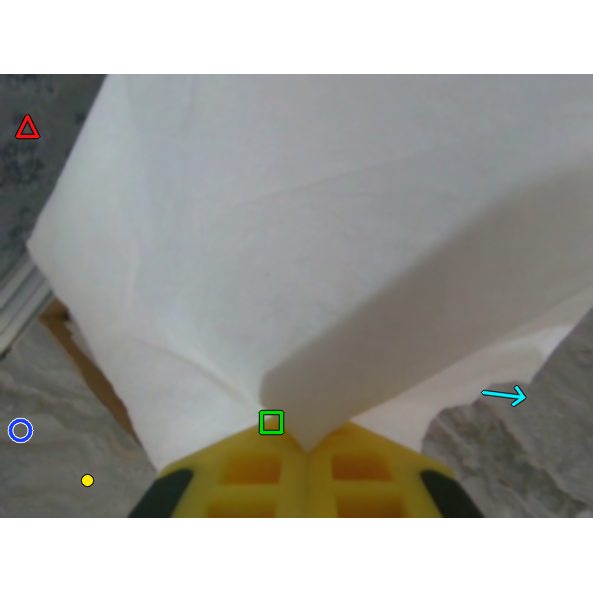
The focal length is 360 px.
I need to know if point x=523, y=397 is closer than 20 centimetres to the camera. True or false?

false

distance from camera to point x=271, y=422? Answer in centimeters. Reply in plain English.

About 8.2 centimetres from the camera.

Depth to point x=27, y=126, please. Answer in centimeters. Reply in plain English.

25.6 centimetres from the camera.

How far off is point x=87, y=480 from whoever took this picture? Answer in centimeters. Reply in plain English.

The depth is 30.3 centimetres.

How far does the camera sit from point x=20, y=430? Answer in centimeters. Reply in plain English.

About 29.8 centimetres from the camera.

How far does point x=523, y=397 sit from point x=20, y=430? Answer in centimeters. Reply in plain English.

It's about 44.9 centimetres.

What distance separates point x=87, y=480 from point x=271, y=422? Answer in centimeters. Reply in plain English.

The distance is about 30.7 centimetres.

